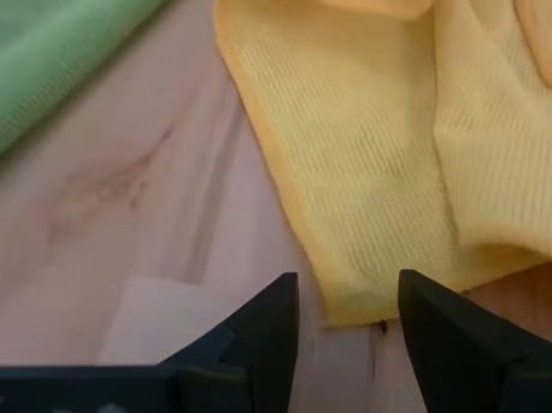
Looking down the gripper's axis, the fingertips are behind the teal towel seen at (11, 49) by 44mm.
To bring the tool in line with the teal towel seen at (11, 49), nudge it left.
